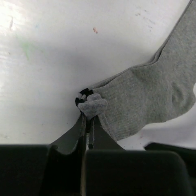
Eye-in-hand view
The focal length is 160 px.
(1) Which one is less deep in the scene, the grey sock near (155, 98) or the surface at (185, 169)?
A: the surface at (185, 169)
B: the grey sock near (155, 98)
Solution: A
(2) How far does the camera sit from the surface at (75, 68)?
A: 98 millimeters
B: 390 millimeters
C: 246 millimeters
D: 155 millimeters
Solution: D
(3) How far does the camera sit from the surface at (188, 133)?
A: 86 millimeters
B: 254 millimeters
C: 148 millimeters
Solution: B
